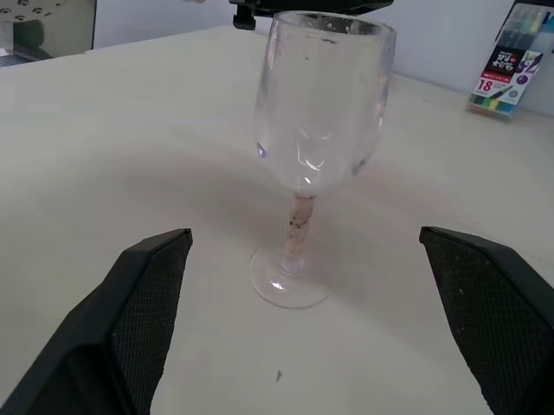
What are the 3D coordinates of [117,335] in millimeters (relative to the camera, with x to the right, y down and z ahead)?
(-27, 22, 58)

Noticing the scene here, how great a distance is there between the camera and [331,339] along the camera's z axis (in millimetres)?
221

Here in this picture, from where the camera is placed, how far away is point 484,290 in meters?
0.074

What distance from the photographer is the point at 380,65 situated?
156mm

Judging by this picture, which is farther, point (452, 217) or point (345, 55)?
point (452, 217)

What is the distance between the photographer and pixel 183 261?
0.317 ft

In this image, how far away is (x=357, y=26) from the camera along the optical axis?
177 mm

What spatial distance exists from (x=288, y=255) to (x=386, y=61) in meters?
0.144

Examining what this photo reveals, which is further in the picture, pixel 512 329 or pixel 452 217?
pixel 452 217

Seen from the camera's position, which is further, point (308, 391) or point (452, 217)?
point (452, 217)

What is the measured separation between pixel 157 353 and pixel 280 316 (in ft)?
0.546

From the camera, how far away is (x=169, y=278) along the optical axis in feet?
0.274

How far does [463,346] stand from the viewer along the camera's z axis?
0.081 meters

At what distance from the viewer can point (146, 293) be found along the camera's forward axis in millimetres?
70

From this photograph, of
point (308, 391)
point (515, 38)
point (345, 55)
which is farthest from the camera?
point (515, 38)

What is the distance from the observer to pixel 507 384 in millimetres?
66

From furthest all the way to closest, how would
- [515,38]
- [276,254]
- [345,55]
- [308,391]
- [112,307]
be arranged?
[515,38]
[276,254]
[308,391]
[345,55]
[112,307]

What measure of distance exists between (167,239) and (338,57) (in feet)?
0.358

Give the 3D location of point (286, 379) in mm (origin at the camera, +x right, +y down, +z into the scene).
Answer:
(8, 100, 199)

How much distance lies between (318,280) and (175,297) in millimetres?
182

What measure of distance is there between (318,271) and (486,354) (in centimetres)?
19.3

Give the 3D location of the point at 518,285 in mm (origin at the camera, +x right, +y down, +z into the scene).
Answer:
(48, 15, 66)
